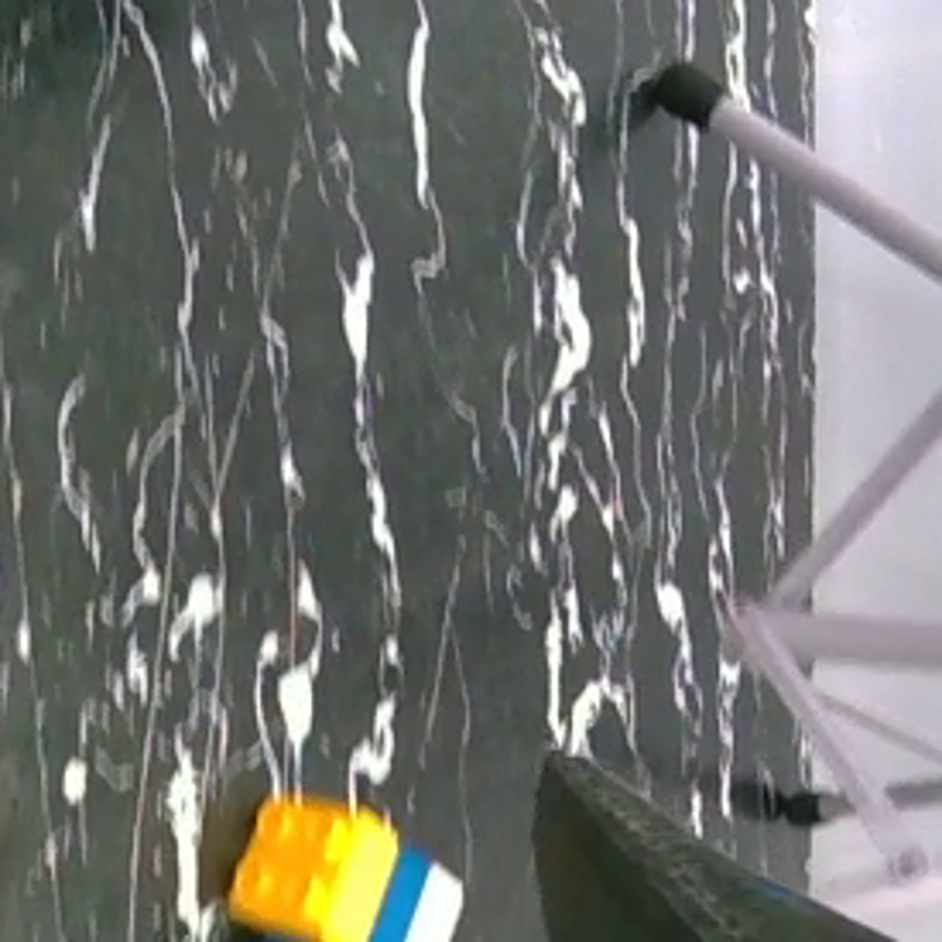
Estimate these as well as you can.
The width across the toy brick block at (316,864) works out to 4 centimeters.
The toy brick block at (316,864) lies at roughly 34 centimeters from the camera.
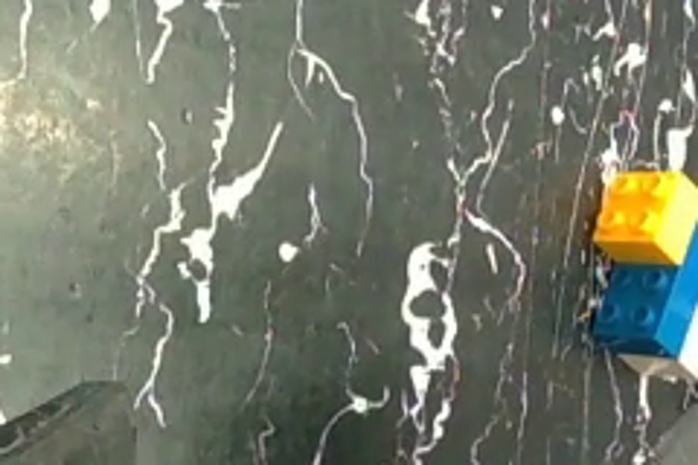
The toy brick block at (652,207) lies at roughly 44 centimeters from the camera.
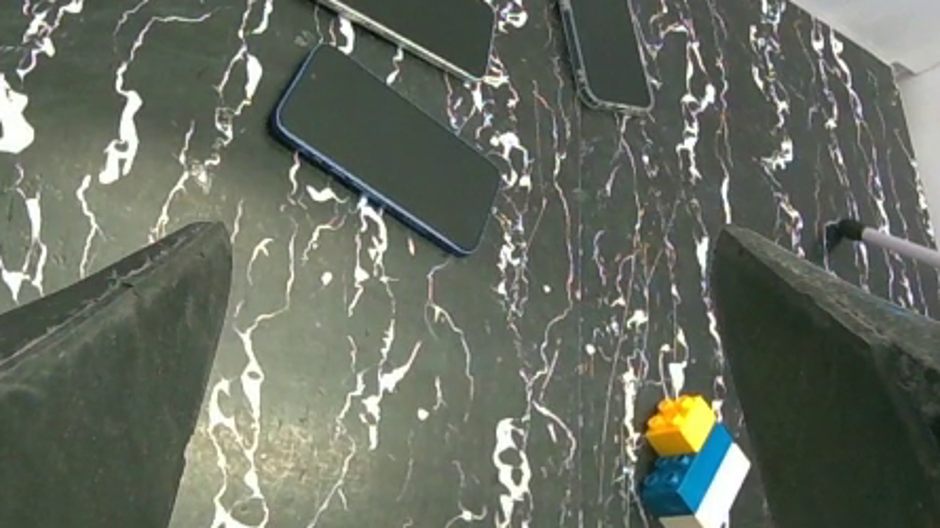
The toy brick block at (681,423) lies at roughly 52 centimeters from the camera.
